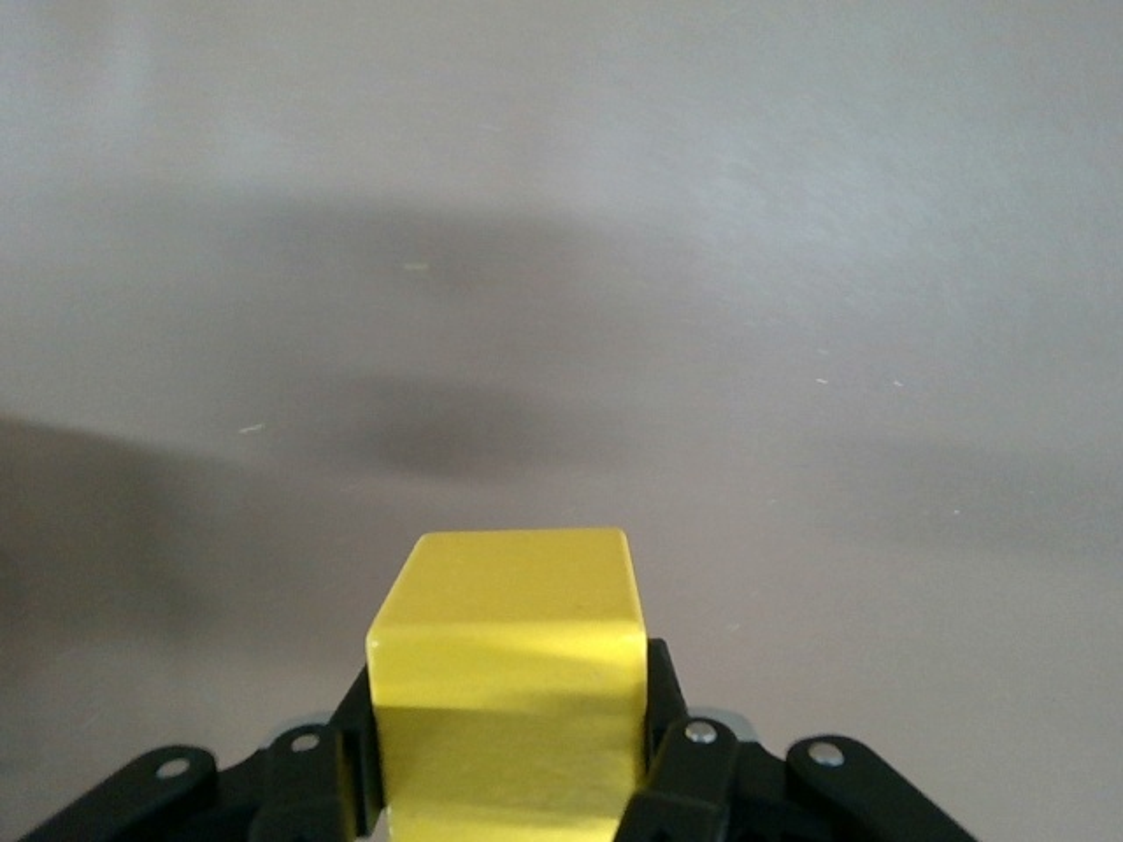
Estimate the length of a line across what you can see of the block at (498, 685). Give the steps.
Physical size ≈ 4.8 cm
Endpoints: (371, 685), (644, 685)
Apparent size = 644 − 371 = 273 px
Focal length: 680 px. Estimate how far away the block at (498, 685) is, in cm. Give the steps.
Distance = focal length × physical size / apparent size = 680 × 4.8 / 273 = 12.0 cm
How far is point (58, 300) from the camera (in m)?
0.36
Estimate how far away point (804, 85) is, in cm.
30.1
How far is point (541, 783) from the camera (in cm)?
12.2
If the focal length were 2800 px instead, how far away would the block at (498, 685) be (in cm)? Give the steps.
Distance = focal length × physical size / apparent size = 2800 × 4.8 / 273 = 49.2 cm
